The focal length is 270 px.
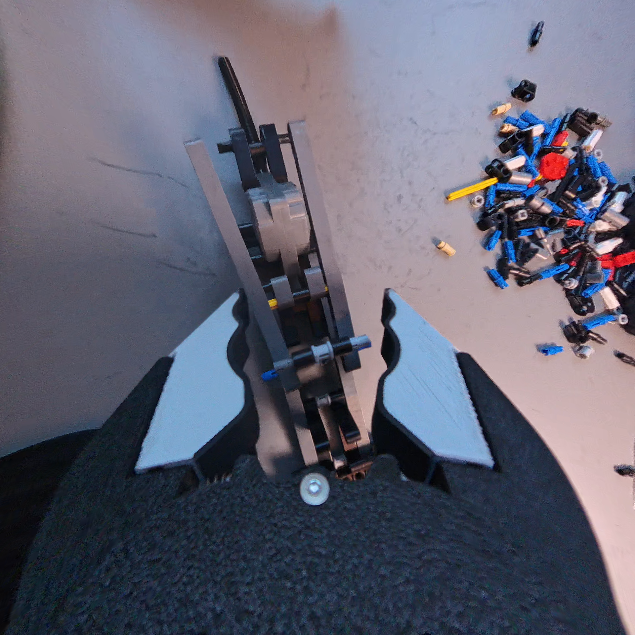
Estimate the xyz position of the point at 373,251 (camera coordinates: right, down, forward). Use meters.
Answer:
(0.037, -0.044, 0.178)

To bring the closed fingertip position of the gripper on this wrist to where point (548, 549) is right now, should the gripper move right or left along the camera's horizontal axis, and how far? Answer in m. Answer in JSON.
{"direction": "right", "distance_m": 0.041}

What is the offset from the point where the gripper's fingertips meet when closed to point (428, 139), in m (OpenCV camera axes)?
(0.078, -0.111, 0.034)

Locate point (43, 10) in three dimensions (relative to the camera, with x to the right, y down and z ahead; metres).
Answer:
(-0.160, -0.179, 0.156)

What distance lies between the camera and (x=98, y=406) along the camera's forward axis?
0.494 feet

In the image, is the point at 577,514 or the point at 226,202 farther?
the point at 226,202

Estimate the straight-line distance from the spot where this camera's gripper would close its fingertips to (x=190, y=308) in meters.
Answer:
0.077

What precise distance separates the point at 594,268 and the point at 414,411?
8.53 inches

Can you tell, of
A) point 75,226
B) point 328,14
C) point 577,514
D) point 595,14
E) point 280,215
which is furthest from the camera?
point 595,14

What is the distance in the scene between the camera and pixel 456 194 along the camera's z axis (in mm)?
184

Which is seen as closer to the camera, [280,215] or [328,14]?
[280,215]

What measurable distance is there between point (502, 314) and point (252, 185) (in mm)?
185

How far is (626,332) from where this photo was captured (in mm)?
203

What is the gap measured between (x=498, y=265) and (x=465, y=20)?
0.182m

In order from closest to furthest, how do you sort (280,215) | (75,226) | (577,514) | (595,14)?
1. (577,514)
2. (280,215)
3. (75,226)
4. (595,14)

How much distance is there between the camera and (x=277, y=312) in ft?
0.437

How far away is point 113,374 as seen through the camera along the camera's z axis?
0.500 feet

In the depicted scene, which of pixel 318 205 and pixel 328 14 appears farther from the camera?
pixel 328 14

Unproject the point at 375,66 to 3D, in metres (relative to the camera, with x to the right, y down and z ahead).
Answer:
(0.040, -0.173, 0.184)

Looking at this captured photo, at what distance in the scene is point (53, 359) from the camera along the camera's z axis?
0.148 meters

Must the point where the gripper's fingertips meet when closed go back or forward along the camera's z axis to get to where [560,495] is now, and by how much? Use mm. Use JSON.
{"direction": "back", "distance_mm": 98}

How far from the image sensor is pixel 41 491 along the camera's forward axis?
0.128 meters

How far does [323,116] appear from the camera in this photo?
0.177 metres

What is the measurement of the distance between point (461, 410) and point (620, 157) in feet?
0.934

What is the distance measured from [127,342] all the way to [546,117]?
331 millimetres

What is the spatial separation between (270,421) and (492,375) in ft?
0.507

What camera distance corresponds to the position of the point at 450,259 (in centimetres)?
18.6
